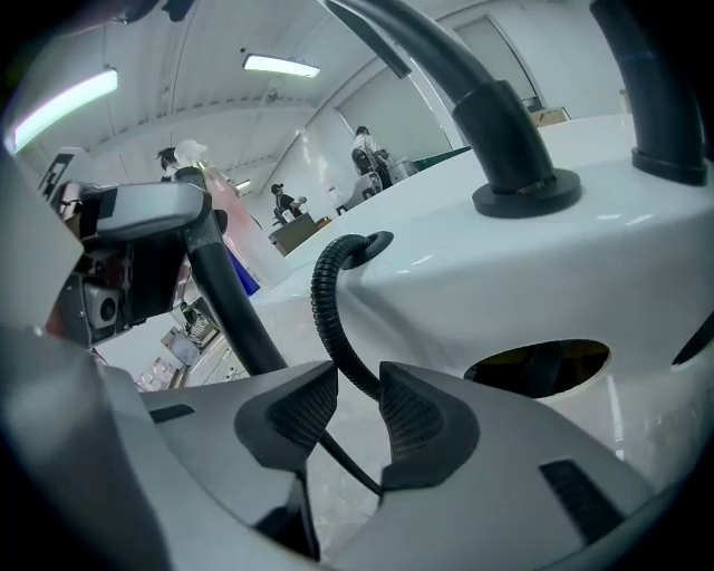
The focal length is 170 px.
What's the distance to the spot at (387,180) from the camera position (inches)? About 104.9 in.
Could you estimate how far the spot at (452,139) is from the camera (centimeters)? Close to 215.6 cm.
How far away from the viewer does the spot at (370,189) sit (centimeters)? Around 142.9 cm.
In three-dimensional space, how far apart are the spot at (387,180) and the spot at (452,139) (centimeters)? Approximately 136.0 cm.
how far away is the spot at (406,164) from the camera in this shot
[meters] Depth: 2.589 m.
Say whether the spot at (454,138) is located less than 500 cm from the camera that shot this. yes
